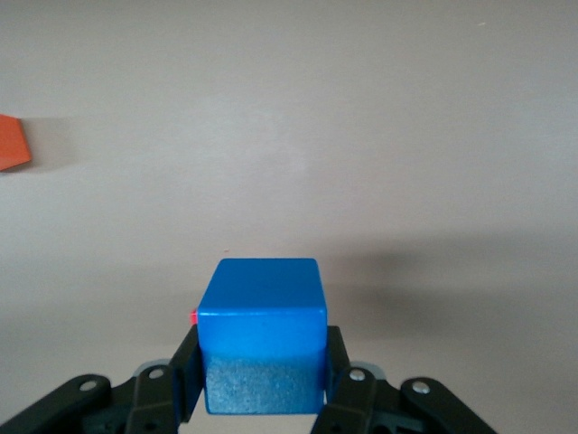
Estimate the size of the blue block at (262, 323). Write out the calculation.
Real size ≈ 6.7 cm
Opposite edges: (262, 259), (262, 413)
Apparent size = 413 − 259 = 154 px
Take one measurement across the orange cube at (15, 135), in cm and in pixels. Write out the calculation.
Real size ≈ 5.3 cm
Opposite edges: (15, 117), (15, 165)
Apparent size = 165 − 117 = 48 px
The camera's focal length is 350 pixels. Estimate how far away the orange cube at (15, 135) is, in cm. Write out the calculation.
Distance = focal length × real size / apparent size = 350 × 5.3 / 48 = 38.6 cm
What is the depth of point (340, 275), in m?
0.360
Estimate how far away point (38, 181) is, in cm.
39.1
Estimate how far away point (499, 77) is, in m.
0.329
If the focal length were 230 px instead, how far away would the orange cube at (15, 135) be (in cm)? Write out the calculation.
Distance = focal length × real size / apparent size = 230 × 5.3 / 48 = 25.4 cm
